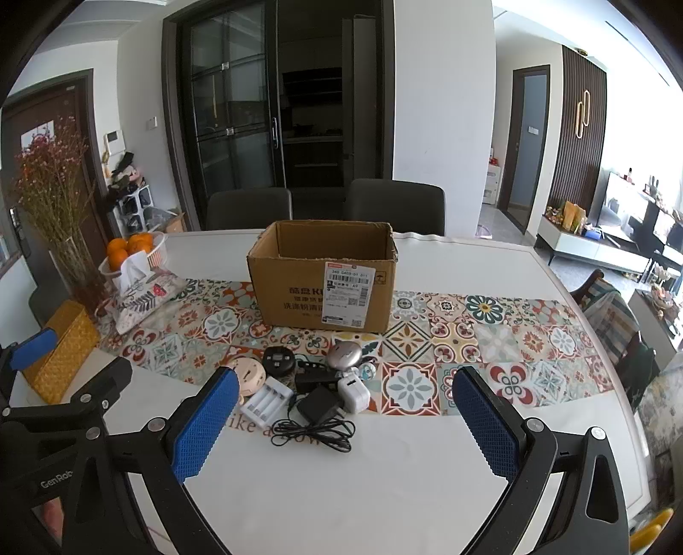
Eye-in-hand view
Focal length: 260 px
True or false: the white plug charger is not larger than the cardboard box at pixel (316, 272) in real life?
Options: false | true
true
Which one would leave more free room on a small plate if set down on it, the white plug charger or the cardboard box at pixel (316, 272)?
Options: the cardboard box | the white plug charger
the white plug charger
